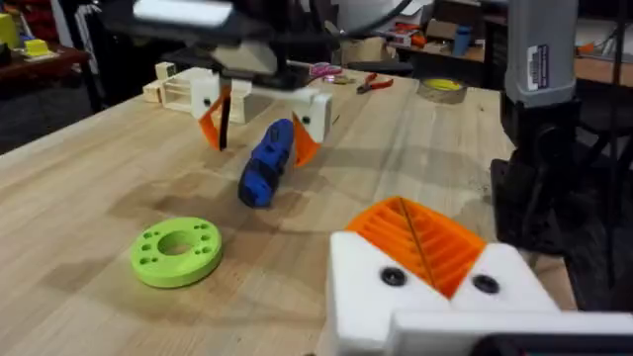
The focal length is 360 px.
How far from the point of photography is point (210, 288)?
0.35m

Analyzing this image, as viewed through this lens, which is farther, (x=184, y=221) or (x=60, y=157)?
(x=60, y=157)

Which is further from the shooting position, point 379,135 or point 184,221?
point 379,135

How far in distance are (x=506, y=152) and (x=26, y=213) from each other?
0.70 m

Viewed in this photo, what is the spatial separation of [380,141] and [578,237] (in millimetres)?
1326

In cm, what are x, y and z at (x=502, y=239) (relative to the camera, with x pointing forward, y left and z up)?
(41.4, -21.7, -6.7)

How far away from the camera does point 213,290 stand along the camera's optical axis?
0.35 metres

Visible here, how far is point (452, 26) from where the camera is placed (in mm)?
1947

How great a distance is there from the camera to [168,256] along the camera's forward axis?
35.2 centimetres

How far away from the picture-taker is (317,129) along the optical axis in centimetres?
42.0

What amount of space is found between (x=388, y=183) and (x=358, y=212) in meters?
0.08

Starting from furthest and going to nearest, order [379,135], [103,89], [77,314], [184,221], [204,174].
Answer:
1. [103,89]
2. [379,135]
3. [204,174]
4. [184,221]
5. [77,314]

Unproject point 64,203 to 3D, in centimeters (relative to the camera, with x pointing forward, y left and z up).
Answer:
(45.0, 31.1, -2.7)

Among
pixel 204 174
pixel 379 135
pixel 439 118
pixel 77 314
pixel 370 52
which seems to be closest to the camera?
pixel 77 314

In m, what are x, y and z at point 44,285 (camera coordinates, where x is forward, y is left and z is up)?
(0.344, 0.258, -0.099)

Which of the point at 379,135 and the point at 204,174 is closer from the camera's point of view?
the point at 204,174

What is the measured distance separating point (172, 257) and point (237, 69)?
21.2cm

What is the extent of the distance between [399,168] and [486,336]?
1.575 feet

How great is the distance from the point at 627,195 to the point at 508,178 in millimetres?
1877

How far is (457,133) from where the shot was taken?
663 mm

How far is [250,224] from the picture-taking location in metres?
0.43

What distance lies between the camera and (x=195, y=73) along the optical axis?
733 millimetres

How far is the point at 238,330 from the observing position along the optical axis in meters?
0.31
